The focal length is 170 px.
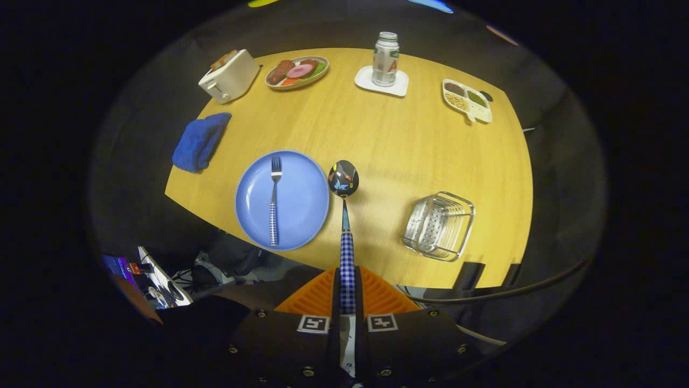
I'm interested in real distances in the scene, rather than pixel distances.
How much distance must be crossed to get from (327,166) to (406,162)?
14.3 cm

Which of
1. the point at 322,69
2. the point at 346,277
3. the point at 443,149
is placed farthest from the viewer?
the point at 322,69

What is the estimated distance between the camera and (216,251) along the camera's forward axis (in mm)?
503

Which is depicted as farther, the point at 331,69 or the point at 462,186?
the point at 331,69

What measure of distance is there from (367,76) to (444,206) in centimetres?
38.9

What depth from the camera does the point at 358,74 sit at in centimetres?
33.0

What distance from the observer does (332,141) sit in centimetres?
31.2

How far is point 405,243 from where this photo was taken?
0.873 feet

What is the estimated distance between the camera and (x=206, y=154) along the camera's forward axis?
11.77 inches

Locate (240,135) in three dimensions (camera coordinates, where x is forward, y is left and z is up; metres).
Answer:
(0.330, 0.262, 0.169)

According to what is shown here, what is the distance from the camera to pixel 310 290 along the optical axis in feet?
0.317

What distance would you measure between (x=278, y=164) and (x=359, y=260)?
0.792 ft

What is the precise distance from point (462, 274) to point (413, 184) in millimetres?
218

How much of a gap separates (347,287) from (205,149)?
44.5 centimetres

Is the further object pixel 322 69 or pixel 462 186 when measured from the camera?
pixel 322 69

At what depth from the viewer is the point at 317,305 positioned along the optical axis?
7.9 centimetres

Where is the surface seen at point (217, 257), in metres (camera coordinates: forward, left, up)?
(0.503, 0.535, -0.280)

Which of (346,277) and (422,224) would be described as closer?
(346,277)

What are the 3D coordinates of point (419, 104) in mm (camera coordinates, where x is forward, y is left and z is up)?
(310, -156, 235)

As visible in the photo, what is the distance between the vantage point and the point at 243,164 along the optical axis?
0.315 meters

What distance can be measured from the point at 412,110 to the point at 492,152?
0.694 feet

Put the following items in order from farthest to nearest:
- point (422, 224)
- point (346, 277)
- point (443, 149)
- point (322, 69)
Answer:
point (322, 69)
point (443, 149)
point (422, 224)
point (346, 277)

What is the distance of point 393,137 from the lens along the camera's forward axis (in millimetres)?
304
